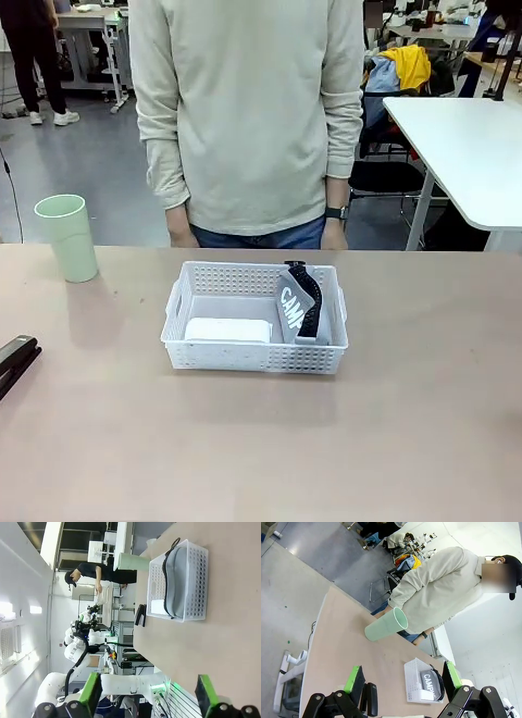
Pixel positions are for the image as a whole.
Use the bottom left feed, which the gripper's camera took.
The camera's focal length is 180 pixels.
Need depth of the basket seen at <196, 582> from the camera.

0.433 m or so.

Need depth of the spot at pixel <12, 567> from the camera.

2.500 m or so.

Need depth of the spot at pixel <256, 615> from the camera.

0.283 m or so.

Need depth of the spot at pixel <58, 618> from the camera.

5.401 m or so.

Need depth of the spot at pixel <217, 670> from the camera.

0.387 m or so.

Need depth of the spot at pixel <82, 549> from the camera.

5.641 m or so.

